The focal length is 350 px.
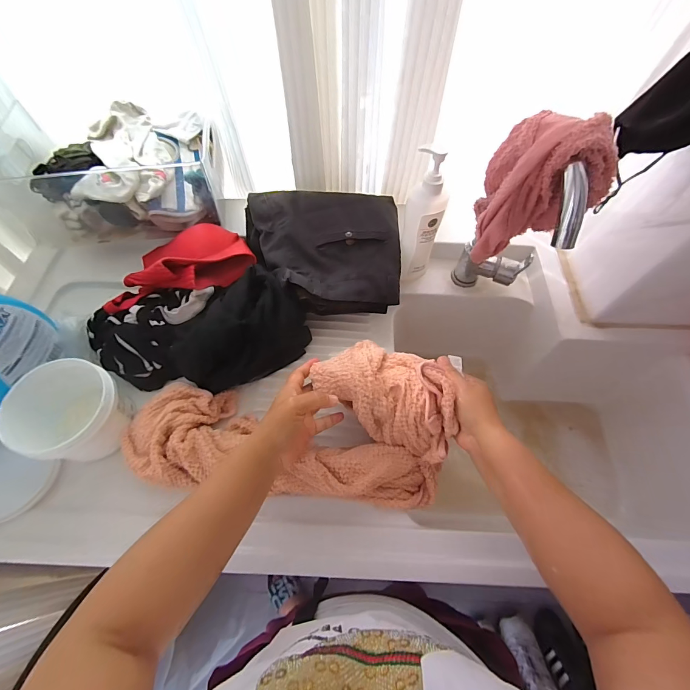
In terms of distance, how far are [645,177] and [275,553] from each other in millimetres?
737

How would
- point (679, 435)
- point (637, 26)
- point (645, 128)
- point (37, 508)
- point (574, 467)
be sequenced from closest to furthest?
point (645, 128) → point (637, 26) → point (37, 508) → point (679, 435) → point (574, 467)

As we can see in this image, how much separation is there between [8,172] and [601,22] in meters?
0.95

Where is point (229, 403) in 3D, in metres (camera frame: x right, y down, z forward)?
(-0.179, 0.091, 0.543)

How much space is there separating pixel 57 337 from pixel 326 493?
478mm

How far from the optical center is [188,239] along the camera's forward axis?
601 millimetres

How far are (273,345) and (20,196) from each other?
1.790ft

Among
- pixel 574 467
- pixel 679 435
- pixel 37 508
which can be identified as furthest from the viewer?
pixel 574 467

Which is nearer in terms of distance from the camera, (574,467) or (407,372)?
(407,372)

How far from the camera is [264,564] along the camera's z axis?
0.46 m

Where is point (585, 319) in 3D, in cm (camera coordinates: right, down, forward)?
(39.9, -4.3, 57.9)

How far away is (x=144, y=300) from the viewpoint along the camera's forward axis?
571 millimetres

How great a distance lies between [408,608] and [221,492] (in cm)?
29.5

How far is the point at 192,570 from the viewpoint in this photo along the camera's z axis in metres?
0.32

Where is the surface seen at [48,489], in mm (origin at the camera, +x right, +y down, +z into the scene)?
(-429, 209, 507)

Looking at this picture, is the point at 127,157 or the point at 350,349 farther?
the point at 127,157

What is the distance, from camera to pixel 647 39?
1.446 ft

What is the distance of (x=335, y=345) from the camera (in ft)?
2.02

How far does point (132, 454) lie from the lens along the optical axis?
471 mm

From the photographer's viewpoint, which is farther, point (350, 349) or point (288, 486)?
point (350, 349)

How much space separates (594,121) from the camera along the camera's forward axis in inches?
13.13

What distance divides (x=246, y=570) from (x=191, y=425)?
0.656 ft

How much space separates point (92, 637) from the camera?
26.4cm
